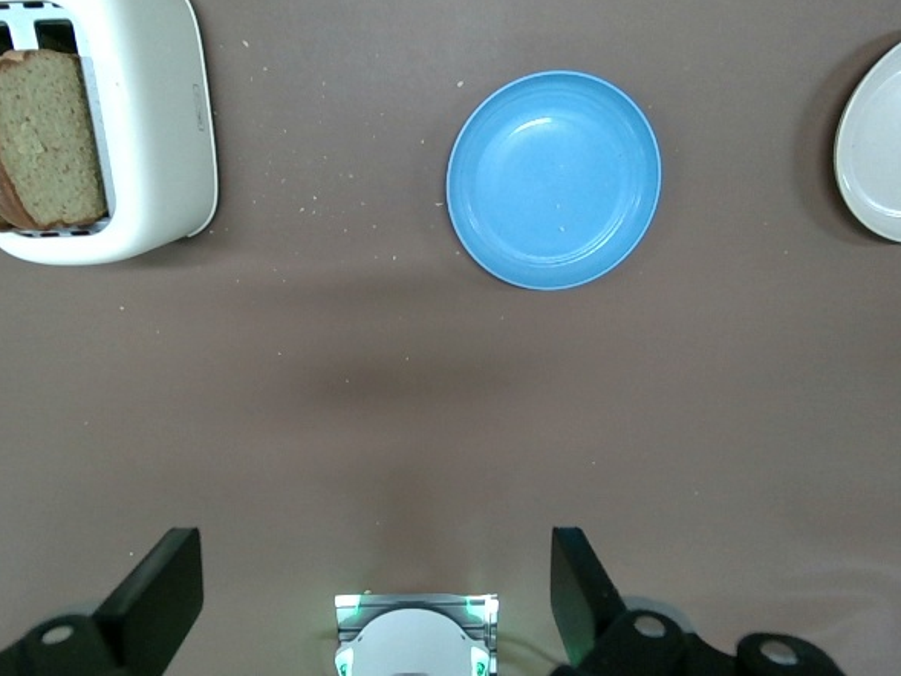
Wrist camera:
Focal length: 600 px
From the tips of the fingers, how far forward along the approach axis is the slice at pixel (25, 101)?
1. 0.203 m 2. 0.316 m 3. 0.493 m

1

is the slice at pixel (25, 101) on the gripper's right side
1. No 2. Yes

1

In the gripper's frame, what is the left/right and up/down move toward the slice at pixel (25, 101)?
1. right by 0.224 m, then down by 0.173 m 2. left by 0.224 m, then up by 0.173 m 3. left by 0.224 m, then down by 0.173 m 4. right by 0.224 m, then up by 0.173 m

2

